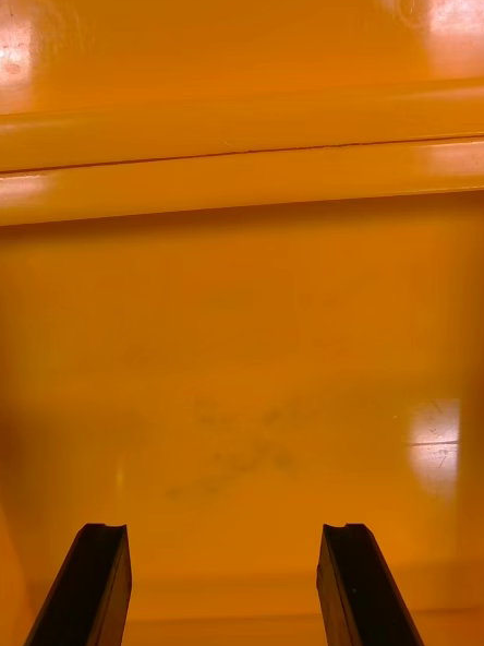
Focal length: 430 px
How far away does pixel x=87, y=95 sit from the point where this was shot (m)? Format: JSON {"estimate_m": 0.177}
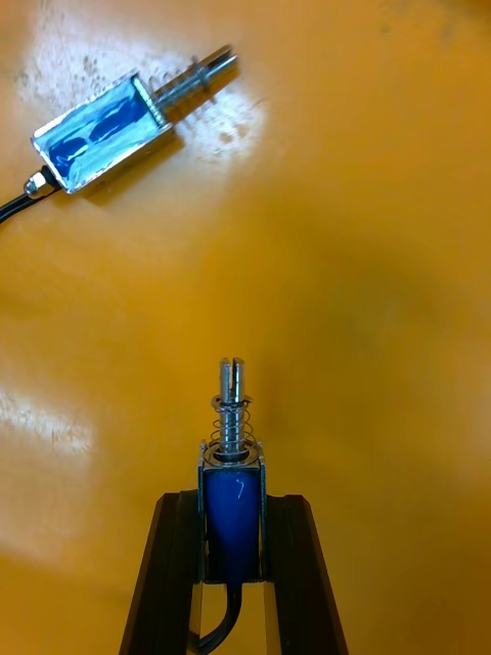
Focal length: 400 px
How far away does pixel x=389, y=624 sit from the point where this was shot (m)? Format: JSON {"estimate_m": 0.145}
